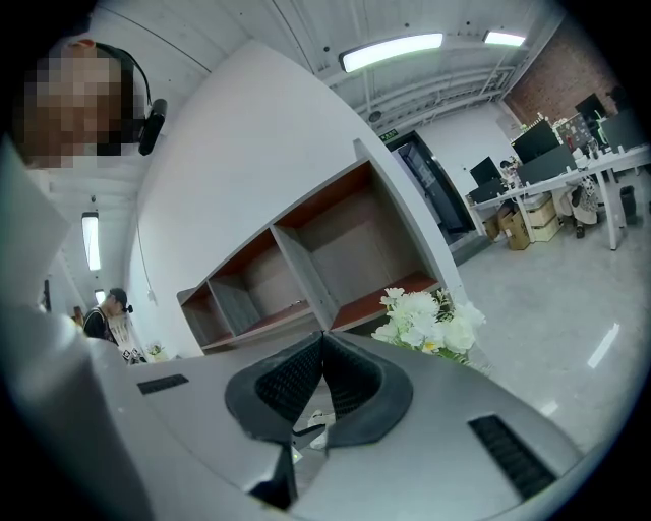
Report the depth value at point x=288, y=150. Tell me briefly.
Estimated at 17.6 in.
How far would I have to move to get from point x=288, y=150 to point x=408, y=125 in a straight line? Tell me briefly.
Straight line: 132.8 in.
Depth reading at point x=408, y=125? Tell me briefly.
Approximately 89.0 in.
